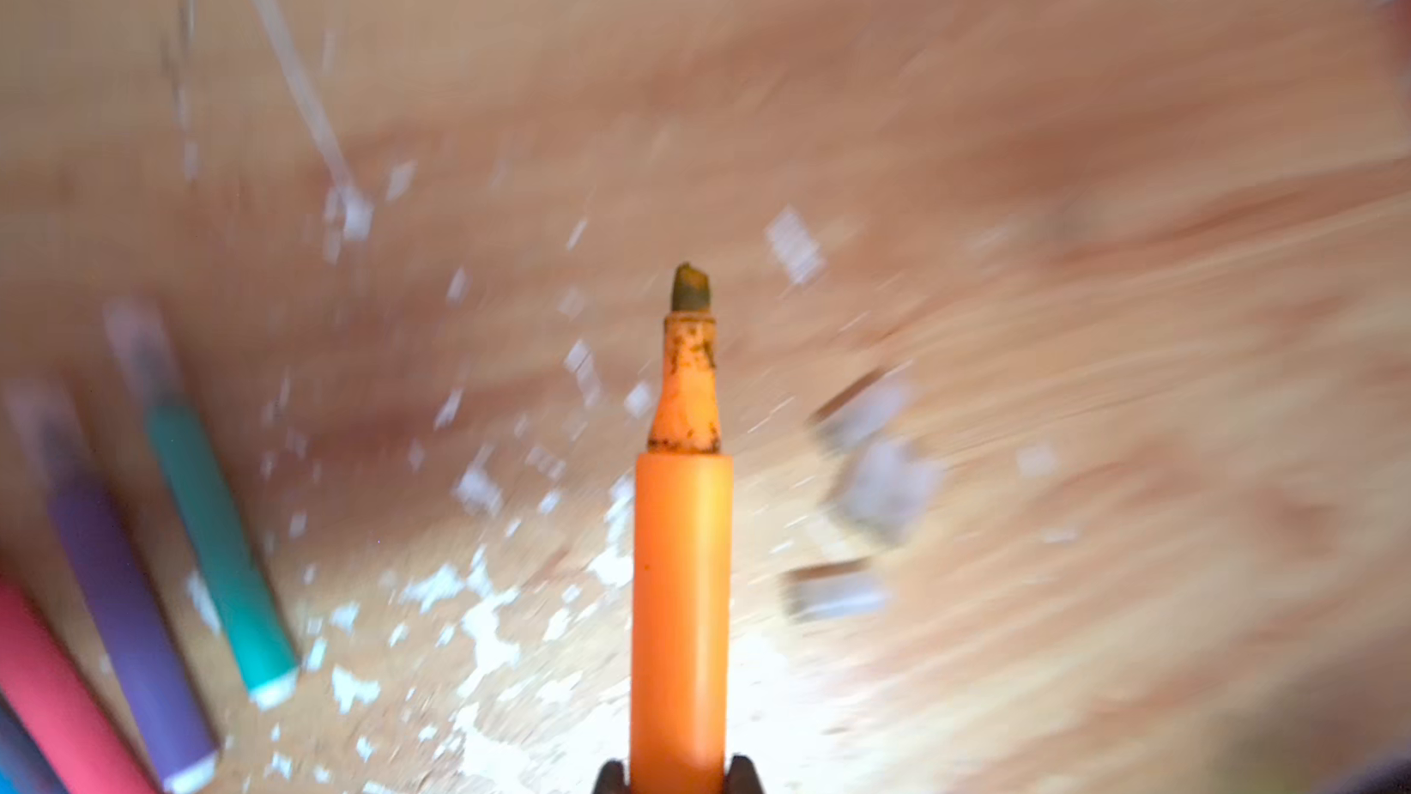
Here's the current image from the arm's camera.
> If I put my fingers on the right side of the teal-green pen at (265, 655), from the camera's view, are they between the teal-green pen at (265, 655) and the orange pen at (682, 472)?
yes
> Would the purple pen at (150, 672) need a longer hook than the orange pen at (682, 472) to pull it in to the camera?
yes
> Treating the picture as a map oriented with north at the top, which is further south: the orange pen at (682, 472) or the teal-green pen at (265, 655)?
the teal-green pen
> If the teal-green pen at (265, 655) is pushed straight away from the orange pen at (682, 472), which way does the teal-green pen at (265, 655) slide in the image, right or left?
left
